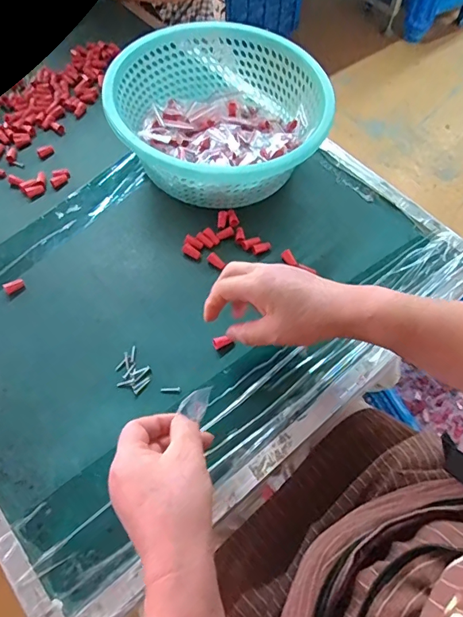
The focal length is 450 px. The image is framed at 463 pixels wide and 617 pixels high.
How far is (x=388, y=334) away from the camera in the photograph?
370 millimetres

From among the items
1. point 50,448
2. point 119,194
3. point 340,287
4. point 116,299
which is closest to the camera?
point 340,287

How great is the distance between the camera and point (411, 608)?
0.263m

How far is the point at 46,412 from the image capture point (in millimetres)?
466

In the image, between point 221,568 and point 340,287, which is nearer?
point 340,287

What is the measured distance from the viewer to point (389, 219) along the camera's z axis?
0.580 metres

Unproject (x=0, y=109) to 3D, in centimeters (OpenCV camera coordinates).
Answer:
(-35.2, -30.4, 68.7)

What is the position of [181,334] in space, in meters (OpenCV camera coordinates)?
(-0.057, 0.029, 0.507)

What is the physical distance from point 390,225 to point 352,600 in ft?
1.388

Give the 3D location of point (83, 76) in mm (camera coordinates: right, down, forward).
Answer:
(-237, -371, 721)

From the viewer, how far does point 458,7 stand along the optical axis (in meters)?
2.037

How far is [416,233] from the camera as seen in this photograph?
568 mm

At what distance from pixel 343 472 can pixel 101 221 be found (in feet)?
1.395

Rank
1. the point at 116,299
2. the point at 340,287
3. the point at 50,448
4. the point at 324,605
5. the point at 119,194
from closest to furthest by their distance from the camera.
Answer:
the point at 324,605, the point at 340,287, the point at 50,448, the point at 116,299, the point at 119,194

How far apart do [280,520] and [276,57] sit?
58.1 cm

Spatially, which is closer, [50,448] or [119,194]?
[50,448]

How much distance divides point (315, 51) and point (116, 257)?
2.266m

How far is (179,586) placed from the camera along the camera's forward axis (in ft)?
0.868

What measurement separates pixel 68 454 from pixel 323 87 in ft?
1.709

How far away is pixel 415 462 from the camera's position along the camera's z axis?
464 millimetres

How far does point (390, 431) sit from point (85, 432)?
336 millimetres

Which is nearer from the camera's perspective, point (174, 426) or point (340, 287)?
point (174, 426)

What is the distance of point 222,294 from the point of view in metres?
0.415
